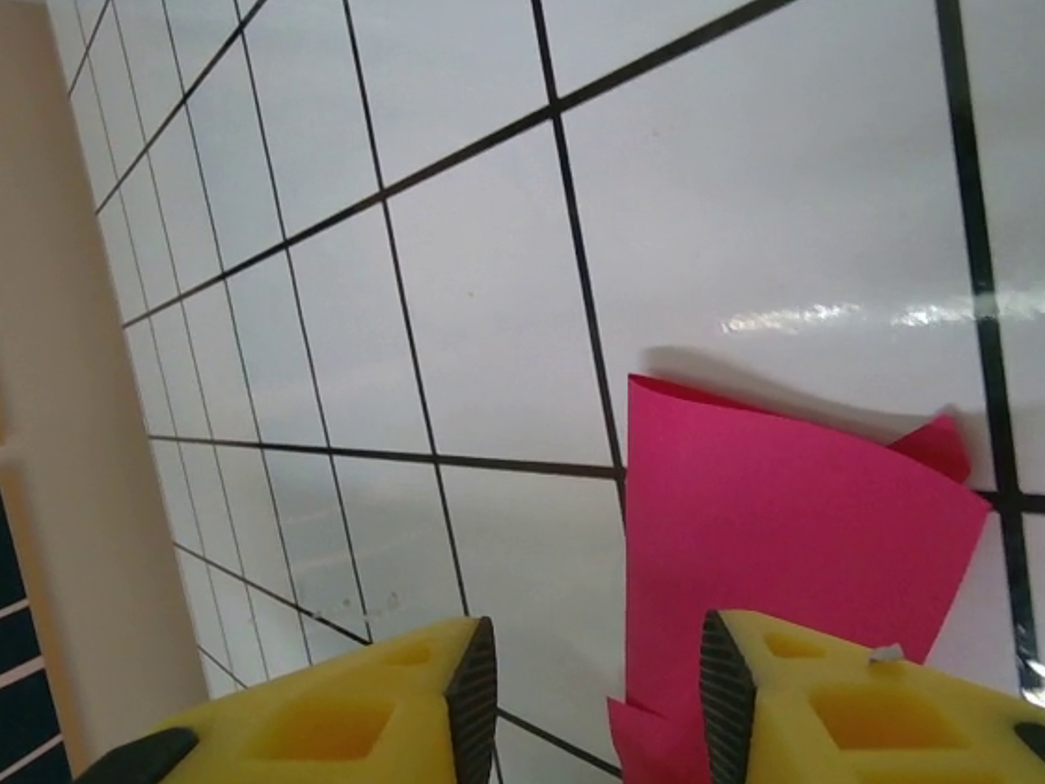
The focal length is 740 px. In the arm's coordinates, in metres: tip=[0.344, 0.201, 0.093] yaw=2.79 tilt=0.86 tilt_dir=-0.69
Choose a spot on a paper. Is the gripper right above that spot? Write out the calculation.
Paper: pixel (803, 522)
Going straight down, the gripper lands at: (891, 493)
Gap right in the picture ≈ -0.019 m
Gap up in the picture ≈ -0.012 m
Picture right, in the arm's axes = (cos(yaw), sin(yaw)) = (cos(2.79), sin(2.79)) = (-0.939, 0.344)
Picture up, in the arm's axes = (-sin(yaw), cos(yaw)) = (-0.344, -0.939)
Move = gap right × picture right + gap up × picture up = -0.019 × (-0.939, 0.344) + (-0.012) × (-0.344, -0.939) = (0.022, 0.005) m
Target = tip + move = (0.344, 0.201) + (0.022, 0.005) = (0.366, 0.206) m
Distance to move = √(0.022² + 0.005²) = 0.023 m
Lined up (within 0.02 m)? 0.023 ≥ 0.02, so no
